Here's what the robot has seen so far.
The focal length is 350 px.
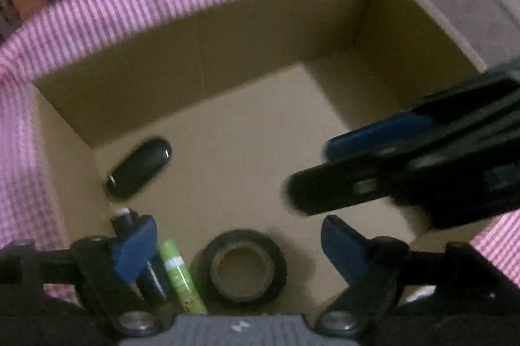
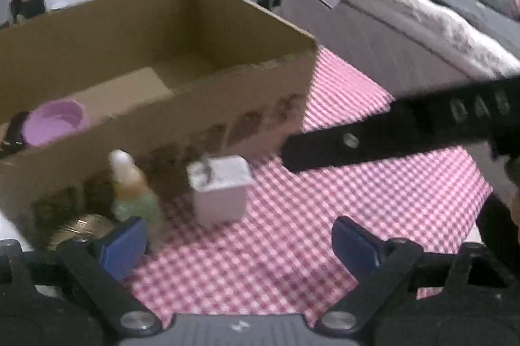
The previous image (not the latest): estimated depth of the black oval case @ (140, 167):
287 mm
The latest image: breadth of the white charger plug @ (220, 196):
44 mm
